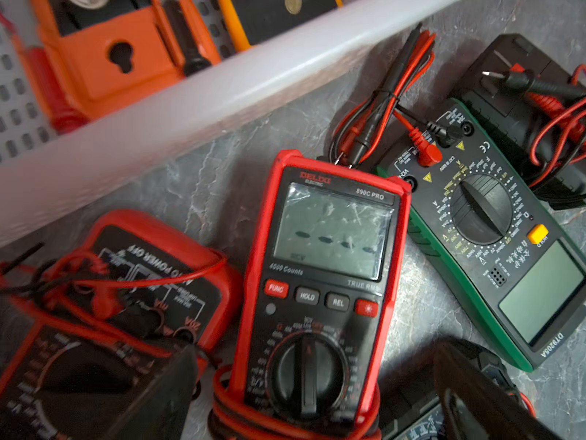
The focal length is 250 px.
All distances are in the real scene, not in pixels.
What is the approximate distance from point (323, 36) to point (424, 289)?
0.170 meters

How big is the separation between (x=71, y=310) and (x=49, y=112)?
8.3 centimetres

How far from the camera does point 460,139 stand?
0.156 metres

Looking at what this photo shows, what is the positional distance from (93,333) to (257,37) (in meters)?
0.160

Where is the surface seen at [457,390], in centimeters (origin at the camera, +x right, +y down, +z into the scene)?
(5.5, 5.3, 7.8)

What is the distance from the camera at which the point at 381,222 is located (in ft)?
0.424

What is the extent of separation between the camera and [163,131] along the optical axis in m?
0.070

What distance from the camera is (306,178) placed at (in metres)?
0.130

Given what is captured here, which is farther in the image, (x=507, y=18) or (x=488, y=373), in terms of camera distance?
(x=507, y=18)

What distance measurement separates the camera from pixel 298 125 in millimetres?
180

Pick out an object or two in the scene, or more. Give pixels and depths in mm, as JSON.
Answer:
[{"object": "leads", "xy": [227, 413], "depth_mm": 118}, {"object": "orange multimeter", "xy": [117, 57], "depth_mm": 121}, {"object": "leads-draped red multimeter", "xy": [117, 304], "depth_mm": 126}, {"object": "basket", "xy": [192, 106], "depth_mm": 70}]

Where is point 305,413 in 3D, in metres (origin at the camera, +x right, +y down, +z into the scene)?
(0.006, 0.083, 0.114)

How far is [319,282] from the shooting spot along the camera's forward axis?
0.125 m

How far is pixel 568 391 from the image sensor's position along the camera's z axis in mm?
176

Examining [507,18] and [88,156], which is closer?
[88,156]

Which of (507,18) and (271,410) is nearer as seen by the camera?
(271,410)

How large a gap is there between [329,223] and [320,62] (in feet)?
0.238

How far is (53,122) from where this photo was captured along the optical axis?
0.370ft
